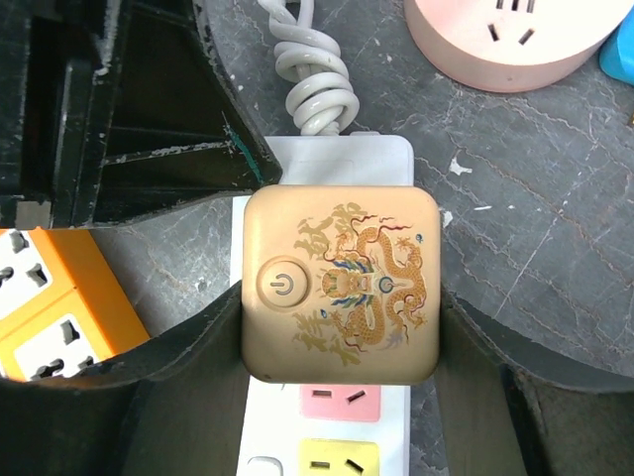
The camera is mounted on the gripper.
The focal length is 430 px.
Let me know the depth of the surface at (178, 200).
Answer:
Approximately 15.2 centimeters
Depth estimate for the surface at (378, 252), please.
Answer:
Approximately 11.8 centimeters
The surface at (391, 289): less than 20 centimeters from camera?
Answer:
Yes
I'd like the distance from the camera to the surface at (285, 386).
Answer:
Approximately 18.0 centimeters
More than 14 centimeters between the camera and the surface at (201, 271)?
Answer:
Yes
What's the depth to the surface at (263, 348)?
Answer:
Approximately 11.9 centimeters
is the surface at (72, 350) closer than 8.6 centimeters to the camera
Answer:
No
